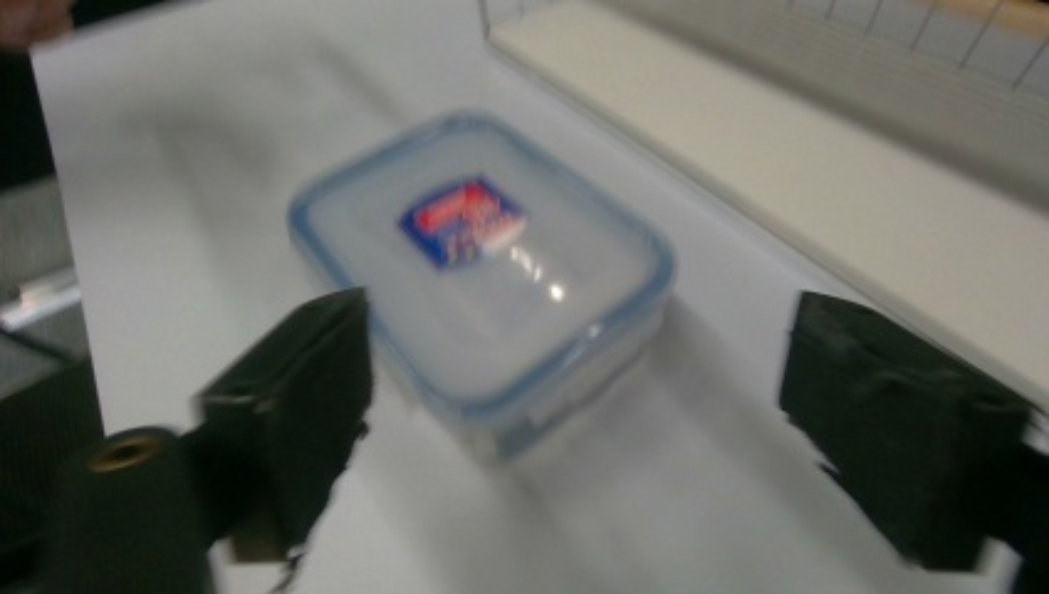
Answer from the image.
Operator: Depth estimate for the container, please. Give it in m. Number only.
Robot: 0.165
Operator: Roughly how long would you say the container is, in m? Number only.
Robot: 0.124
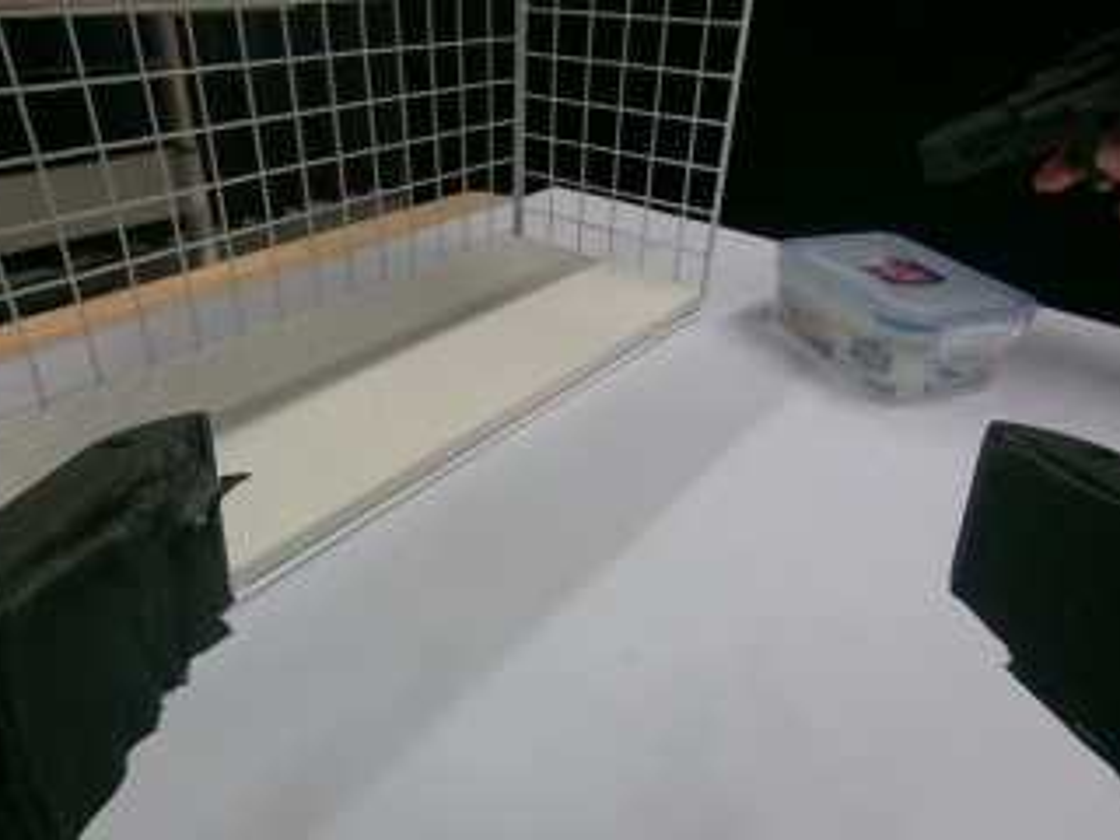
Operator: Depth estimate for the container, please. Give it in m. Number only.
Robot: 0.377
